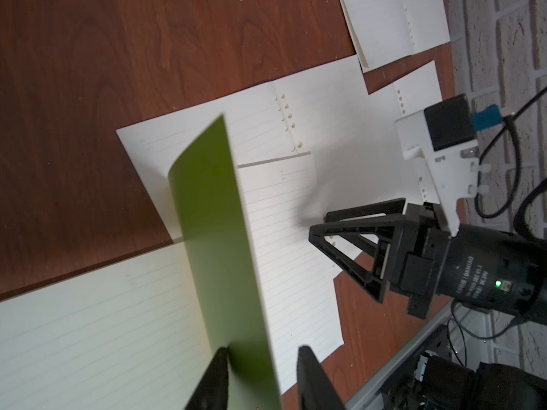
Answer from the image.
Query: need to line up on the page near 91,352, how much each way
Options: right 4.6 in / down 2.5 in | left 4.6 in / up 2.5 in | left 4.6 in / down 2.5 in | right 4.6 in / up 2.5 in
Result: left 4.6 in / down 2.5 in
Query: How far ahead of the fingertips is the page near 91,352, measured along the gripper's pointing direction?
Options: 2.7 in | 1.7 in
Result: 1.7 in
